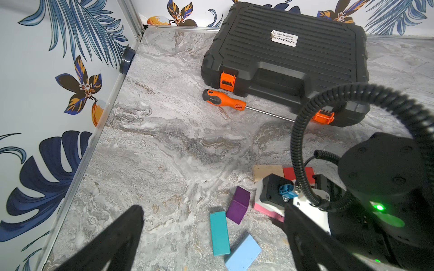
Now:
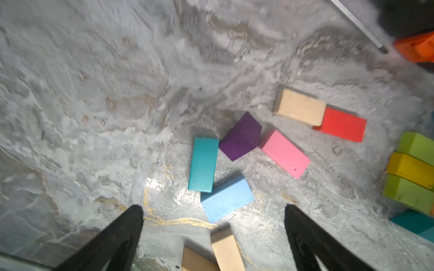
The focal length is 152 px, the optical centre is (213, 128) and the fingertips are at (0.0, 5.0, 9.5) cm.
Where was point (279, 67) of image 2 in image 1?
[247, 153]
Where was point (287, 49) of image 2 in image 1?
[248, 142]
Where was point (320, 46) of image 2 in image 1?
[266, 134]
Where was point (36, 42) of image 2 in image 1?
[113, 185]
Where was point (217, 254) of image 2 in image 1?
out of view
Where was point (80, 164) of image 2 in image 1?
[139, 259]
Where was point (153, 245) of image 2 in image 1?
out of view
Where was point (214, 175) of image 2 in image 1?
[229, 239]
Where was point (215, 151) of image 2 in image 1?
[225, 220]
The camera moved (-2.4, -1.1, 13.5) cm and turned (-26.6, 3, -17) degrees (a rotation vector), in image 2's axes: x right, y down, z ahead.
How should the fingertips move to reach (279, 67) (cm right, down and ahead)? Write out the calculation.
In image 1: (247, 153)
Lens distortion: small
Corrected for the turn = (247, 153) rotated by (26.6, -3, 17) degrees = (241, 90)
Disparity in x = 241 − 279 = -38 px
Pixels from centre = 241 − 213 = 28 px
Depth = (focal length × move right − pixels from centre × move ahead) ÷ disparity = (152 × (-2.4) − 28 × 13.5) ÷ (-38) = (-364.8 − 378) ÷ (-38) = -742.8 ÷ (-38) = 19.5 cm
Right of the camera ≈ 8.5 cm
Down from the camera ≈ -7.3 cm
From the fingertips = (right, down, depth) − fingertips = (8.5, -7.3, 19.5) − (0.0, 5.0, 9.5) = (8.5, -12.3, 10.0) cm
Is that point where the fingertips would close? no
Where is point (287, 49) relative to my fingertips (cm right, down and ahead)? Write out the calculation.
In image 1: (248, 142)
Lens distortion: small
Corrected for the turn = (248, 142) rotated by (26.6, -3, 17) degrees = (246, 79)
Disparity in x = 246 − 287 = -41 px
Pixels from centre = 246 − 213 = 33 px
Depth = (focal length × move right − pixels from centre × move ahead) ÷ disparity = (152 × (-2.4) − 33 × 13.5) ÷ (-41) = (-364.8 − 445.5) ÷ (-41) = -810.3 ÷ (-41) = 19.8 cm
Right of the camera ≈ 9.6 cm
Down from the camera ≈ -9.6 cm
From the fingertips = (right, down, depth) − fingertips = (9.6, -9.6, 19.8) − (0.0, 5.0, 9.5) = (9.6, -14.6, 10.3) cm
Is that point where the fingertips would close? no
